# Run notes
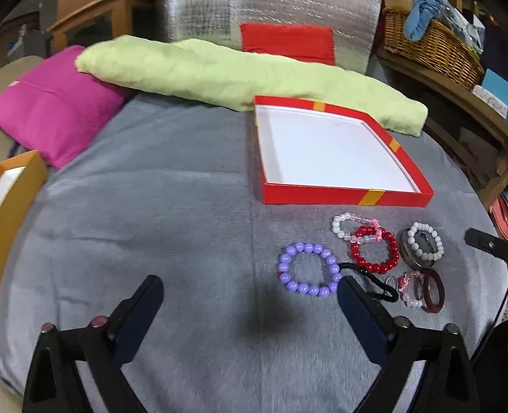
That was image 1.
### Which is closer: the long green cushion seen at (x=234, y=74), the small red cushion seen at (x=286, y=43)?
The long green cushion.

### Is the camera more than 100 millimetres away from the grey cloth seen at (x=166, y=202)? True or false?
True.

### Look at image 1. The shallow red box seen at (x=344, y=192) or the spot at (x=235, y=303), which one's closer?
The nearer one is the spot at (x=235, y=303).

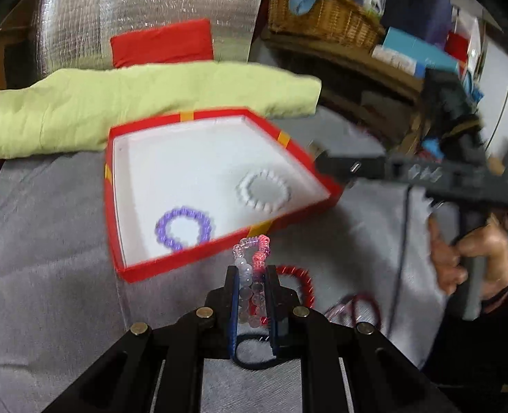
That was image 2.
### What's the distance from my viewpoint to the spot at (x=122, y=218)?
197 millimetres or so.

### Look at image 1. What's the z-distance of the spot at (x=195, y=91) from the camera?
Depth: 353 millimetres.

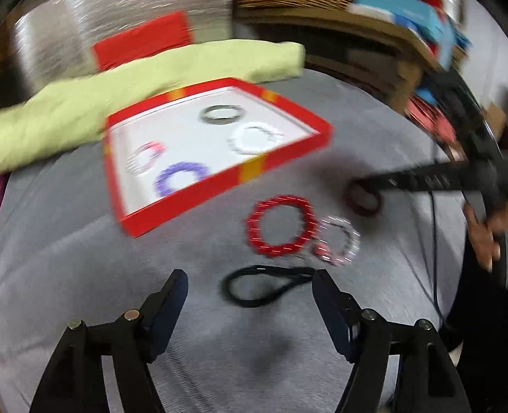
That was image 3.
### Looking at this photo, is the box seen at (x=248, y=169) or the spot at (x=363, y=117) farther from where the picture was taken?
The more distant is the spot at (x=363, y=117).

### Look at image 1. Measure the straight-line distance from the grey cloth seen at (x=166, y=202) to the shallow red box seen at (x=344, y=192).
approx 198 millimetres

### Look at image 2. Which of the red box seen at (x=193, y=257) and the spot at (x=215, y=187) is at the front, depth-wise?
The red box seen at (x=193, y=257) is nearer.

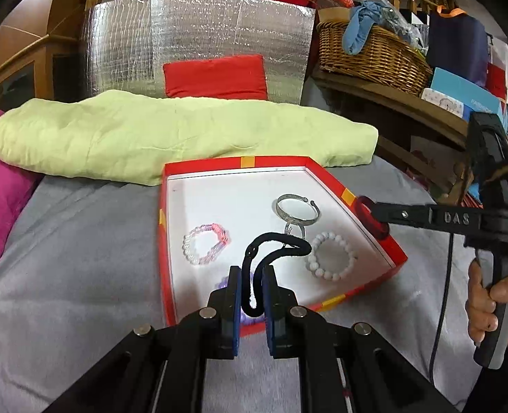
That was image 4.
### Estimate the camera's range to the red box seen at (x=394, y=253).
I'd say 220 millimetres.

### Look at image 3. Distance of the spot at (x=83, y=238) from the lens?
Roughly 168 millimetres from the viewpoint.

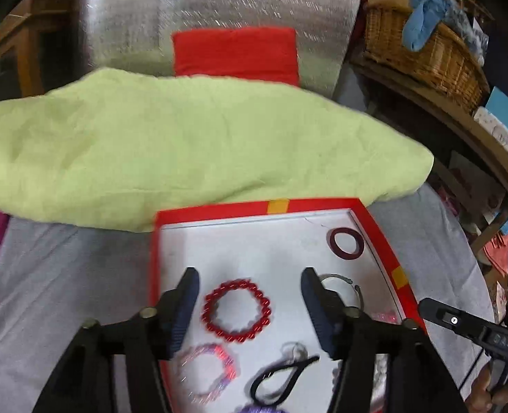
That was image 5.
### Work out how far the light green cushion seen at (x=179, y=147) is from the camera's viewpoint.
Approximately 208 millimetres.

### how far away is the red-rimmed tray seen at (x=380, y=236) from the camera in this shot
The red-rimmed tray seen at (x=380, y=236) sits about 235 millimetres away.

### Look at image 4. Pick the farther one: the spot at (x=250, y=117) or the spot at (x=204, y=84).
Probably the spot at (x=204, y=84).

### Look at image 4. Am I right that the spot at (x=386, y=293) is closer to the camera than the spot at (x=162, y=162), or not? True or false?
True.

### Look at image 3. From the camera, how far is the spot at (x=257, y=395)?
I'd estimate 98 millimetres.

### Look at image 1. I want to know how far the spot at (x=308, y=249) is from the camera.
188 millimetres from the camera.

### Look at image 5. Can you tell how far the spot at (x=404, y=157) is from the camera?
Around 303 millimetres.

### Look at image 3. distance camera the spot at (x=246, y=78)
405 millimetres or so.

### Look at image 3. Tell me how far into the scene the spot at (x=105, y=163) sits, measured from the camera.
249 millimetres.

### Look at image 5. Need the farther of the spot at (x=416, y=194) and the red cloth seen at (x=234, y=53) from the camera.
The red cloth seen at (x=234, y=53) is further.

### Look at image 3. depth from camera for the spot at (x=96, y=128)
Roughly 276 millimetres from the viewpoint.

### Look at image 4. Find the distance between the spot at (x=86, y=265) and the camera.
178 millimetres.

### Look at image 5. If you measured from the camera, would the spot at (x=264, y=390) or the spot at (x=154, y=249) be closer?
Going with the spot at (x=264, y=390).

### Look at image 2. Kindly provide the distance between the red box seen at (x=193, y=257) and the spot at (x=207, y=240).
25 millimetres or so.

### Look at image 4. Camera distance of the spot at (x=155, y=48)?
Looks like 600 millimetres.

